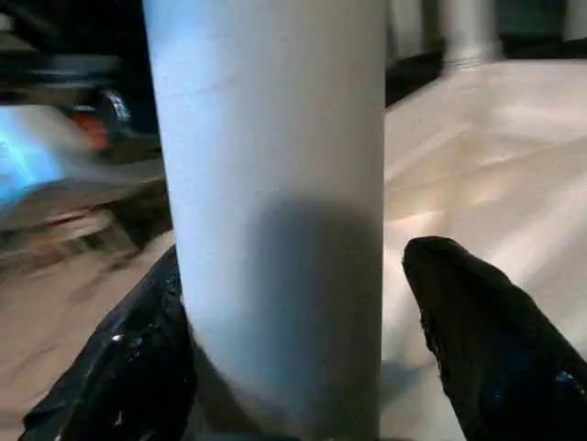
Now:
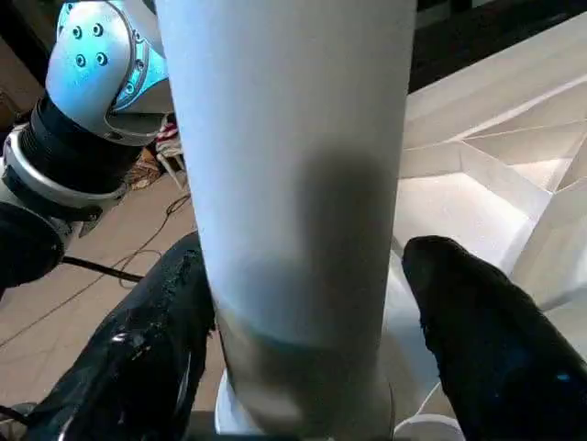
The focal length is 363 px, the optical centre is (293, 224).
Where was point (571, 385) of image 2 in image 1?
on the gripper
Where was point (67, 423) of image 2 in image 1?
on the gripper
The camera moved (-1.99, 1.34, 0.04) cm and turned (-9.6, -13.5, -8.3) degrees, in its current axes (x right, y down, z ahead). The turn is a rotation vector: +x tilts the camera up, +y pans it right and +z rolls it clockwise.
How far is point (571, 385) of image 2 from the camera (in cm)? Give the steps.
In image 1: it moves with the camera, so can't triangulate
Estimated depth ~ 5.5 cm
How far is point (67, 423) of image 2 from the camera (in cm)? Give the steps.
In image 1: it moves with the camera, so can't triangulate
Estimated depth ~ 5.0 cm
